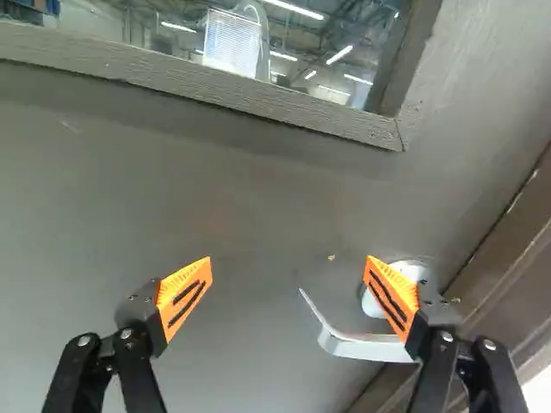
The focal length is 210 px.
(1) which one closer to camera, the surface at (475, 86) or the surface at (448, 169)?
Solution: Looks like the surface at (475, 86).
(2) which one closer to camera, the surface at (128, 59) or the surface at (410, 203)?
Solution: Looks like the surface at (128, 59).
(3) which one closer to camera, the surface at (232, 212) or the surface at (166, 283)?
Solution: Looks like the surface at (166, 283).
